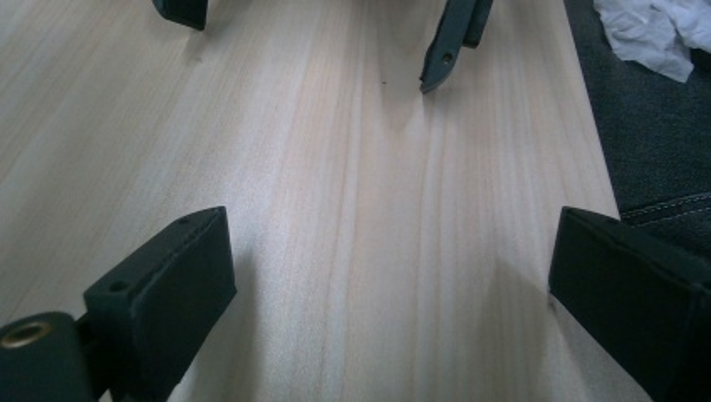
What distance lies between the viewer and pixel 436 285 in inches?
3.99

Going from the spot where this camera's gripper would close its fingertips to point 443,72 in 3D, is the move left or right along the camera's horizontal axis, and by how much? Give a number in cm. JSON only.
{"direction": "right", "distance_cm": 1.8}

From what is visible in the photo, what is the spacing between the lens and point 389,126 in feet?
0.42

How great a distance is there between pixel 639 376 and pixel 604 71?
20.7 centimetres

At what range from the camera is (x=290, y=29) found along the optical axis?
149 mm

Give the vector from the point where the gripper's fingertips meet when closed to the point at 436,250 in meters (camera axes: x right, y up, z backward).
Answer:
(0.014, -0.007, 0.007)

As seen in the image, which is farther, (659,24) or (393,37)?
(659,24)

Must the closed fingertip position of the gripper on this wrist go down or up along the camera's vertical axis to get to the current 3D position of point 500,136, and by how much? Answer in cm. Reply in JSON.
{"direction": "up", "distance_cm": 3.0}

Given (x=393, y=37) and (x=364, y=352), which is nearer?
(x=364, y=352)

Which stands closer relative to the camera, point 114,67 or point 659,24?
point 114,67

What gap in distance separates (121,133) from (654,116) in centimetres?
26.2

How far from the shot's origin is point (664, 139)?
0.20m

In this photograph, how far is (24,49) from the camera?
0.447 feet

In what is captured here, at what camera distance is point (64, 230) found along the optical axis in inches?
4.08

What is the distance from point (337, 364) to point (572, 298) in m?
0.06

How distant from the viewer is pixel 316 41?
0.482ft

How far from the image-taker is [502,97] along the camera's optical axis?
5.39 inches

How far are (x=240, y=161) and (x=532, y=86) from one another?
0.370 feet

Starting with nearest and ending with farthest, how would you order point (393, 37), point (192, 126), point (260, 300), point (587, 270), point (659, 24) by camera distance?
point (587, 270) → point (260, 300) → point (192, 126) → point (393, 37) → point (659, 24)

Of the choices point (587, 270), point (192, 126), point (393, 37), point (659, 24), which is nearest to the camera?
point (587, 270)

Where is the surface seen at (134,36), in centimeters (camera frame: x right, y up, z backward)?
(-8.7, 6.6, -14.3)

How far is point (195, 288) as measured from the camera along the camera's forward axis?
0.235ft

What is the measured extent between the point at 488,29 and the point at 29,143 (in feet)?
0.58

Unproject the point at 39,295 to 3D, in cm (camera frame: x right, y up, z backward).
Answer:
(-8.3, -2.5, -9.5)

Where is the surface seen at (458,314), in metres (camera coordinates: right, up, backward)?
(0.028, -0.030, -0.098)

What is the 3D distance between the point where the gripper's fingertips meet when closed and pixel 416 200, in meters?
0.01

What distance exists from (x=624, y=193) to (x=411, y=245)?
154mm
